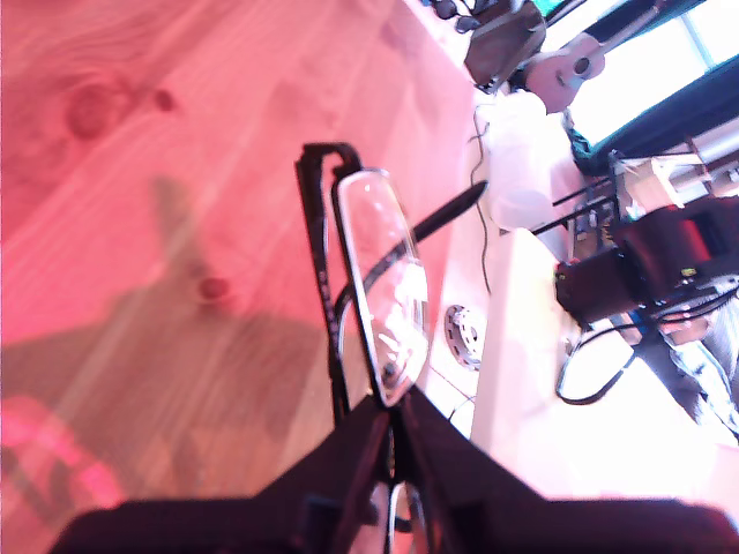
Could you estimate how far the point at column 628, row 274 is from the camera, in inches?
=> ~18.1 in
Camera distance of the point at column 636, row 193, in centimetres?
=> ~250.9 cm
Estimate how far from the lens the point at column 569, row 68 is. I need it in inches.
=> ~125.0 in
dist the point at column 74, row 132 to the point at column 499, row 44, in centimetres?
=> ~276.5 cm
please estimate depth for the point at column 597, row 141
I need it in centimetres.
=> ~370.2 cm
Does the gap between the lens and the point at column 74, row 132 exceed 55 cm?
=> no
